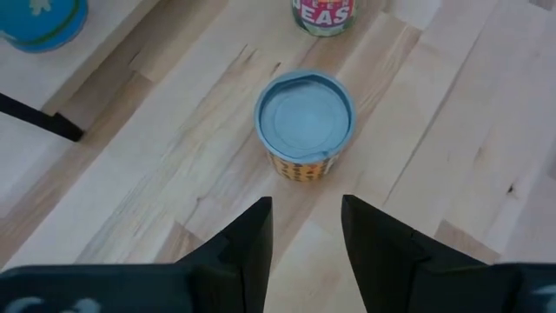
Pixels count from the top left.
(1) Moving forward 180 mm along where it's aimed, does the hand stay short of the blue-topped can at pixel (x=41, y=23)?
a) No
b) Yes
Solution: a
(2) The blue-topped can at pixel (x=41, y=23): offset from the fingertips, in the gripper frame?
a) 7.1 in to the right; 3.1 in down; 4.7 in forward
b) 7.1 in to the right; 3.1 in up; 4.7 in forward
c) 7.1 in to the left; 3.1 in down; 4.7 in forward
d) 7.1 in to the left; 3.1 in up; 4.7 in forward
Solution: d
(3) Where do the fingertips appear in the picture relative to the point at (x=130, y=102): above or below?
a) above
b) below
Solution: b
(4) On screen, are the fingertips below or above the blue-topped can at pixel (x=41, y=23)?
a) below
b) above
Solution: a
